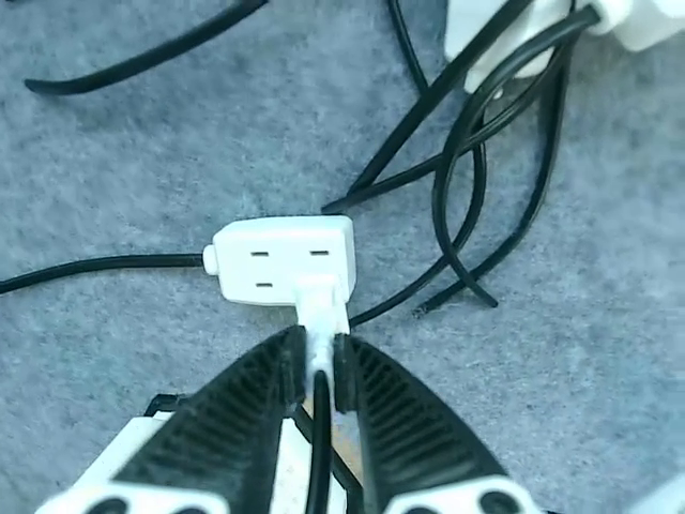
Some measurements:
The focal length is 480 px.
What distance is there between the white outlet block near 280,258 and point 80,284? (in centimetres) Don't use digits.
Eleven centimetres.
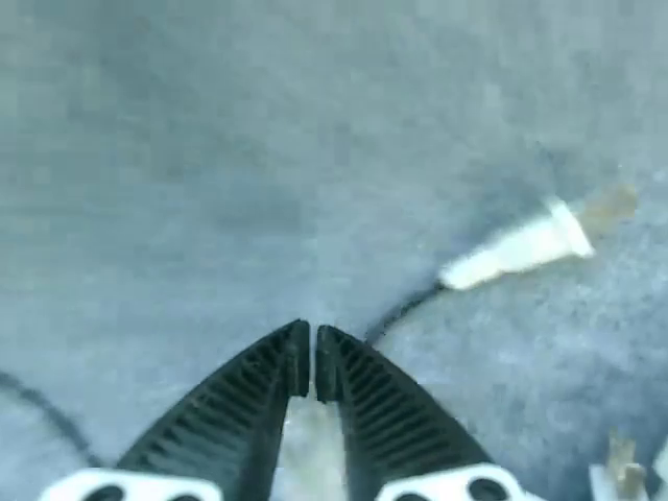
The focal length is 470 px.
What distance is there between point 619,246 and point 166,396? (in centimetres) Don't use digits.
Sixteen centimetres.
